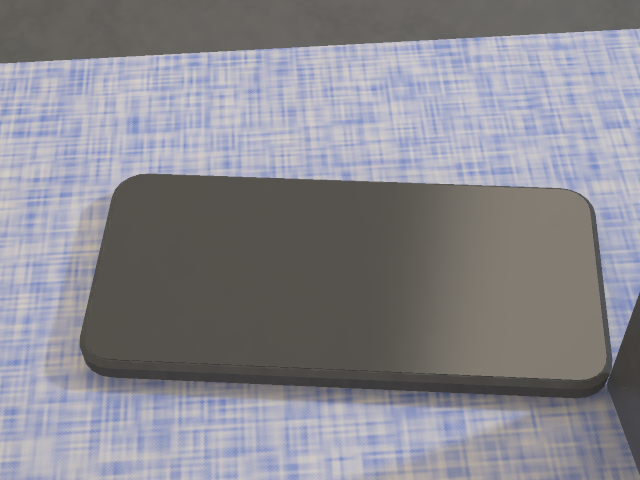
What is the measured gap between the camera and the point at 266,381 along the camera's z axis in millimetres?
322

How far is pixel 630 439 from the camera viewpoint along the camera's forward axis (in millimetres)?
309

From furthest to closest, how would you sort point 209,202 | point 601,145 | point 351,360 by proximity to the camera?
point 601,145 → point 209,202 → point 351,360

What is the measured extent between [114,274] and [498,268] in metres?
0.116

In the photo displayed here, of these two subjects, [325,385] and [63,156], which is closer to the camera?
[325,385]

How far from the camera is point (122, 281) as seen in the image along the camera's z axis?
338 mm

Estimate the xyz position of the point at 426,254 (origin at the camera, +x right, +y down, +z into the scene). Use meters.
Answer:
(0.032, 0.004, 0.343)

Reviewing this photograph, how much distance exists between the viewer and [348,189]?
35.9cm

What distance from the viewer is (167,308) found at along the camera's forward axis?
13.06 inches

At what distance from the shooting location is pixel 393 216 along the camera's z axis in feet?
1.155

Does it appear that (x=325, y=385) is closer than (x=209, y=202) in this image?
Yes

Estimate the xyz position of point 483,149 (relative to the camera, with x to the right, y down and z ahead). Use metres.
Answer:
(0.055, -0.031, 0.380)

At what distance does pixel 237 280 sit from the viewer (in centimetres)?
33.8

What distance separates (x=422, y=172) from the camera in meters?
0.374

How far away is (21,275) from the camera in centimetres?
35.0

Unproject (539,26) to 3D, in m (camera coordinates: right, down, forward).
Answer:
(0.265, -0.257, 1.355)

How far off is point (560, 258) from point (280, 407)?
9.6 cm

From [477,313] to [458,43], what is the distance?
0.126 m

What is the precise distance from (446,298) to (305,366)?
0.048m

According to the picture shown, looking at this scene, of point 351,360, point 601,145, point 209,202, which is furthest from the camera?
point 601,145

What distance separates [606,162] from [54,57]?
3.481 ft

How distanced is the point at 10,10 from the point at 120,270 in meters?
1.134
